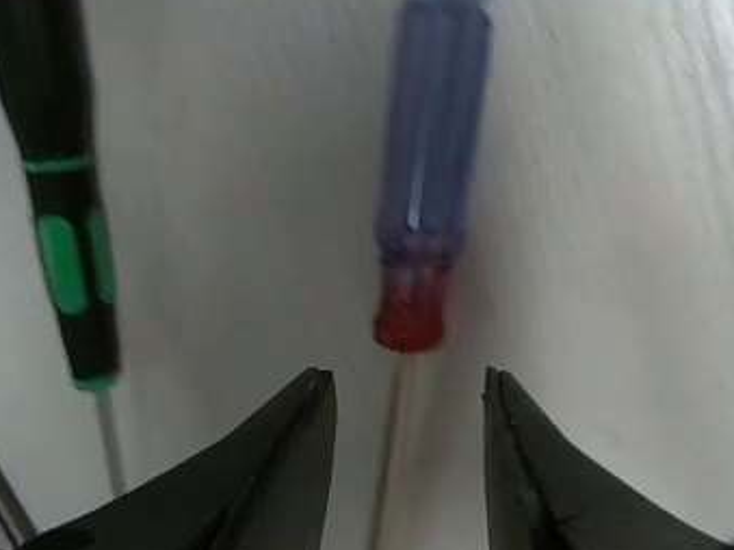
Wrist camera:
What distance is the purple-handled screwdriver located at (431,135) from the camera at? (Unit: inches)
About 5.9 inches.
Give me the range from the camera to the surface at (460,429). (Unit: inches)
About 7.1 inches.
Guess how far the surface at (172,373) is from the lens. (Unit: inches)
About 7.5 inches.
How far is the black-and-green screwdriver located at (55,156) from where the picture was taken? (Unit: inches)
About 6.6 inches.
